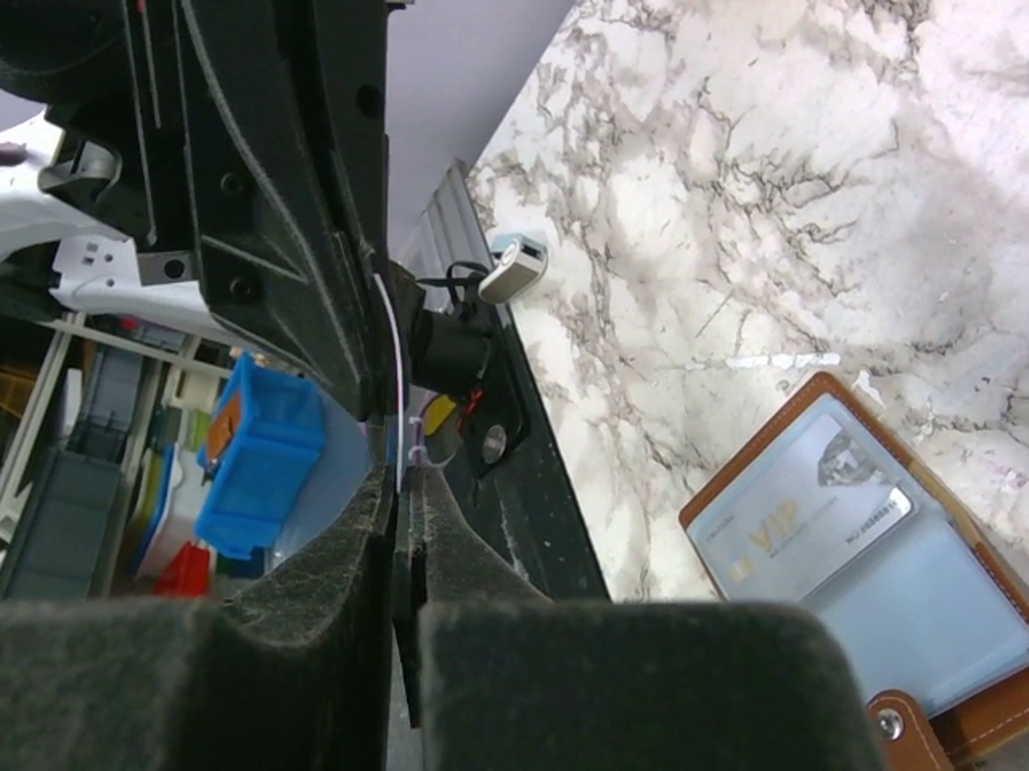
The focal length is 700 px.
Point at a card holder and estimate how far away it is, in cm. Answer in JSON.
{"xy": [1021, 681], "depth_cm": 19.6}
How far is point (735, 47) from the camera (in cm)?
42.0
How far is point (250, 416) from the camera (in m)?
0.844
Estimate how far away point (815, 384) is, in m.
0.307
